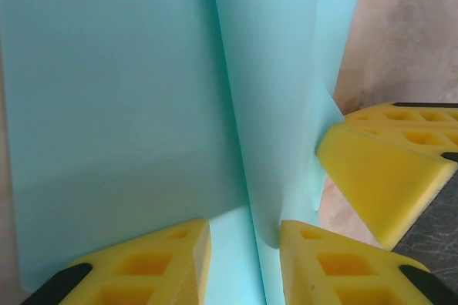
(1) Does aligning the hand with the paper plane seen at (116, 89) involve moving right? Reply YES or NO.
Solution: NO
